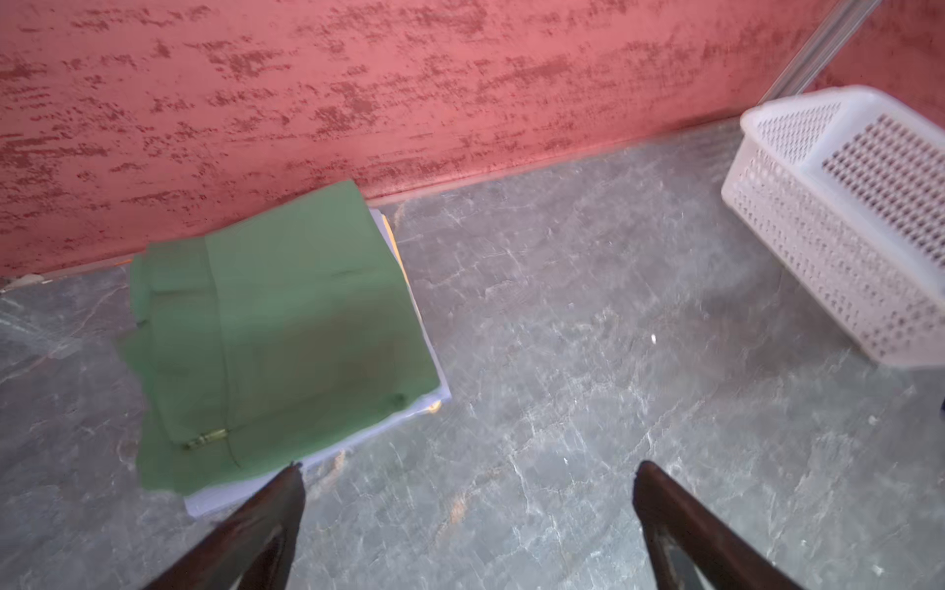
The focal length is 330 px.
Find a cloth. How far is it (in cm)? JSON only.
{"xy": [273, 351], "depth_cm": 25.0}
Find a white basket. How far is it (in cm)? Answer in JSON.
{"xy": [834, 183], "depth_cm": 51.7}
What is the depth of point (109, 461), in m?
0.29
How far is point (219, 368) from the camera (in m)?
0.24
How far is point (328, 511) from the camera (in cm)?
28.4
